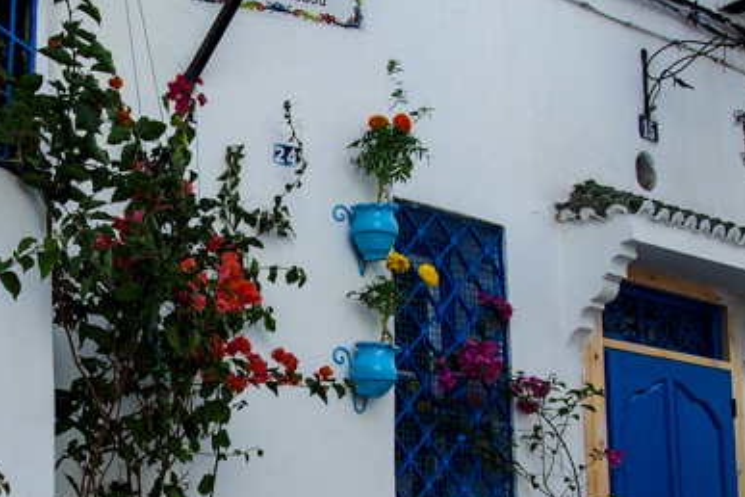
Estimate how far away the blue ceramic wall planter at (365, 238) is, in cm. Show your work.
Opposite edges: (359, 203), (359, 275)
Real size ≈ 26.1 cm
Size in pixels = 275 − 203 = 72 px
Focal length ≈ 1420 px
Distance from the camera = focal length × real size ÷ size in pixels = 1420 × 26.1 ÷ 72 = 514.8 cm
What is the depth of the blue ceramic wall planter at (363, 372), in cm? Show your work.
Opposite edges: (360, 341), (360, 412)
Real size ≈ 25.1 cm
Size in pixels = 412 − 341 = 71 px
Distance from the camera = focal length × real size ÷ size in pixels = 1420 × 25.1 ÷ 71 = 502.0 cm
